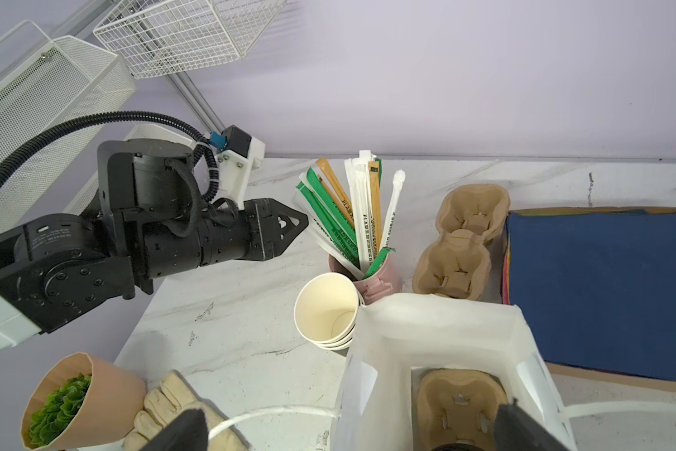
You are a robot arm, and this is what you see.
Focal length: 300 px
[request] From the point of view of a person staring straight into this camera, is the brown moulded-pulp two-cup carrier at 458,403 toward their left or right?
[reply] left
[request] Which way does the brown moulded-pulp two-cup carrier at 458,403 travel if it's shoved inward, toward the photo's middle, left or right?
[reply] left
